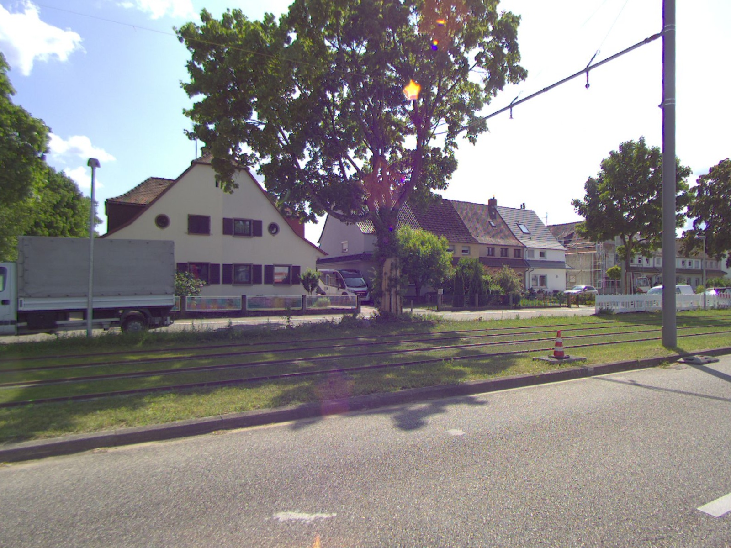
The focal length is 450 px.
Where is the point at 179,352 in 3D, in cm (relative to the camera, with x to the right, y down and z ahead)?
(-400, 163, 979)

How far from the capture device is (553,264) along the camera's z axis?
4932 cm

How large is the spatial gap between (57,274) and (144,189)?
17955 mm

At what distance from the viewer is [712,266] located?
6739 centimetres

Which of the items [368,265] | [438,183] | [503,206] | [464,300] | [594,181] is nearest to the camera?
[438,183]

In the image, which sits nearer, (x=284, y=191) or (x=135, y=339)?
(x=135, y=339)

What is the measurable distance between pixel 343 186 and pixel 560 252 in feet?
134

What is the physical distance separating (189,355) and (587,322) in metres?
14.7

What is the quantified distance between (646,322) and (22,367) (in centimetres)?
1980

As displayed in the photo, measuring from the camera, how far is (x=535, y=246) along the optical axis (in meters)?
48.0

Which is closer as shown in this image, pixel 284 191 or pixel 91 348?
pixel 91 348

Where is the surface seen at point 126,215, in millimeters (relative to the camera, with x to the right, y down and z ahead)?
(-14050, -3330, 26906)

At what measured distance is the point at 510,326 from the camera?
15808mm

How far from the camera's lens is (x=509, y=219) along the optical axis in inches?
1967

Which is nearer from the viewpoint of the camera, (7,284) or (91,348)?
(91,348)

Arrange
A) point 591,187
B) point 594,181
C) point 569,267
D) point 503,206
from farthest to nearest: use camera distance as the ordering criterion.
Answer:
point 569,267
point 503,206
point 594,181
point 591,187

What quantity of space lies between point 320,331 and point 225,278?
16.2 m

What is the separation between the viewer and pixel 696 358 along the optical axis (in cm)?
909

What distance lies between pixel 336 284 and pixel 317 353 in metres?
25.7

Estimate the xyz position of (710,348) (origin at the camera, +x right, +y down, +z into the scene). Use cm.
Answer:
(813, 168, 1037)

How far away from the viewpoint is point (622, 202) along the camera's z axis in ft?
83.4

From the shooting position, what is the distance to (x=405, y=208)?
42542 millimetres

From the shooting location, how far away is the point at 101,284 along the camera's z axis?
42.1 feet
